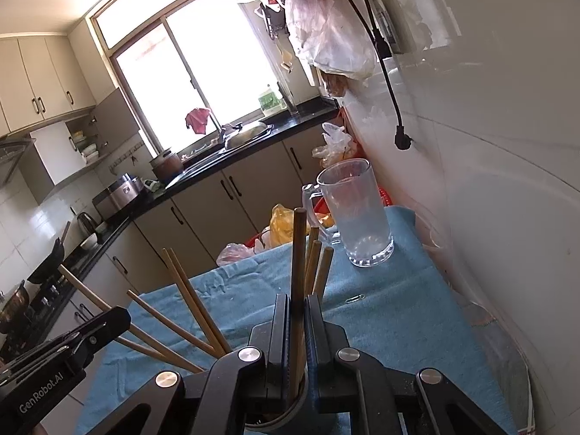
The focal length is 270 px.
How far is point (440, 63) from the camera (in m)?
0.269
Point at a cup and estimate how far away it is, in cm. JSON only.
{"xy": [348, 188], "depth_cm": 34.3}
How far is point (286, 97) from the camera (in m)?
1.634
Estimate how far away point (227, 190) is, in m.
1.463
